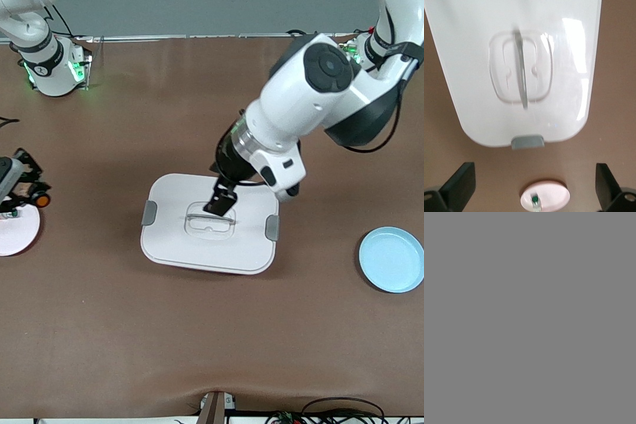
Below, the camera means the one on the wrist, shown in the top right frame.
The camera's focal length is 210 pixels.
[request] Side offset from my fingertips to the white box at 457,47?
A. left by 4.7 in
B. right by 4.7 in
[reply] A.
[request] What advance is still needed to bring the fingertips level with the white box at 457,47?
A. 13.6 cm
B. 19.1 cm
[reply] A.
